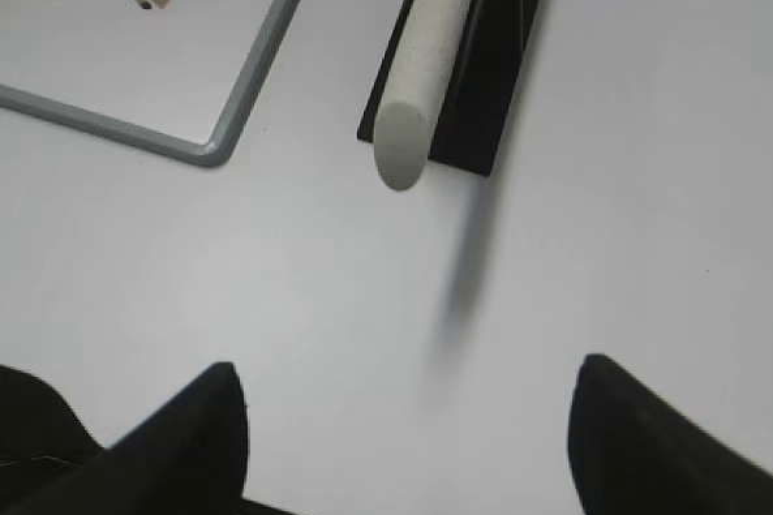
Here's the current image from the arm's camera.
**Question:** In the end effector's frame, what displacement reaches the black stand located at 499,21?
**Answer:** Right: 5.2 cm, up: 5.5 cm, forward: 27.2 cm.

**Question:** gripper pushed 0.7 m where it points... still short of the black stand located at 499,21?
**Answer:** No.

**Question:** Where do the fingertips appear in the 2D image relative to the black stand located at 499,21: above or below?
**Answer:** Below.

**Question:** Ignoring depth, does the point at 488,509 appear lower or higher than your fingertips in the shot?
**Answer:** Lower.

